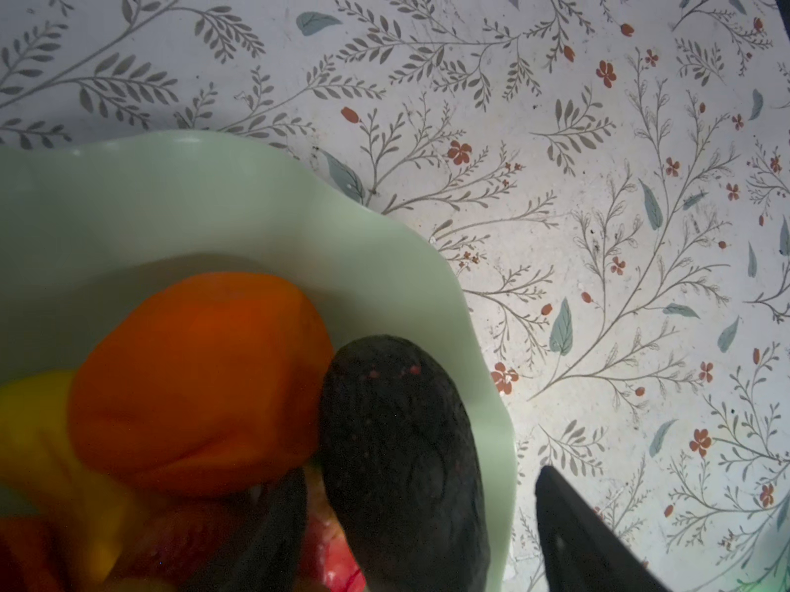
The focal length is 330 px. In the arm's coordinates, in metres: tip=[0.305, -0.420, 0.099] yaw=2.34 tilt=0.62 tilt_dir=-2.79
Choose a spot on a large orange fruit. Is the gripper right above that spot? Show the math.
Large orange fruit: pixel (197, 387)
Spot straight below the gripper: (416, 488)
Error right in the picture ~ -0.058 m
Error up in the picture ~ 0.027 m
Picture right, in the arm's axes = (cos(yaw), sin(yaw)) = (cos(2.34), sin(2.34)) = (-0.696, 0.718)
Picture up, in the arm's axes = (-sin(yaw), cos(yaw)) = (-0.718, -0.696)
Move = error right * picture right + error up * picture up = -0.058 * (-0.696, 0.718) + 0.027 * (-0.718, -0.696) = (0.021, -0.060) m
Target = tip + move = (0.305, -0.420) + (0.021, -0.060) = (0.326, -0.480) m
Distance to move = sqrt(0.021**2 + (-0.060)**2) = 0.064 m
Lined up (within 0.02 m)? 0.064 >= 0.02, so no
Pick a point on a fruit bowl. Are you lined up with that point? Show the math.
Fruit bowl: pixel (75, 229)
Spot straight below the gripper: (416, 488)
Error right in the picture ~ -0.102 m
Error up in the picture ~ 0.073 m
Picture right, in the arm's axes = (cos(yaw), sin(yaw)) = (cos(2.34), sin(2.34)) = (-0.696, 0.718)
Picture up, in the arm's axes = (-sin(yaw), cos(yaw)) = (-0.718, -0.696)
Move = error right * picture right + error up * picture up = -0.102 * (-0.696, 0.718) + 0.073 * (-0.718, -0.696) = (0.019, -0.124) m
Target = tip + move = (0.305, -0.420) + (0.019, -0.124) = (0.324, -0.544) m
Distance to move = sqrt(0.019**2 + (-0.124)**2) = 0.125 m
Lined up (within 0.02 m)? 0.125 >= 0.02, so no
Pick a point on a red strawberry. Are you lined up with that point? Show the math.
Red strawberry: pixel (180, 539)
Spot straight below the gripper: (416, 488)
Error right in the picture ~ -0.061 m
Error up in the picture ~ -0.010 m
Picture right, in the arm's axes = (cos(yaw), sin(yaw)) = (cos(2.34), sin(2.34)) = (-0.696, 0.718)
Picture up, in the arm's axes = (-sin(yaw), cos(yaw)) = (-0.718, -0.696)
Move = error right * picture right + error up * picture up = -0.061 * (-0.696, 0.718) + (-0.010) * (-0.718, -0.696) = (0.050, -0.037) m
Target = tip + move = (0.305, -0.420) + (0.050, -0.037) = (0.355, -0.457) m
Distance to move = sqrt(0.050**2 + (-0.037)**2) = 0.062 m
Lined up (within 0.02 m)? 0.062 >= 0.02, so no
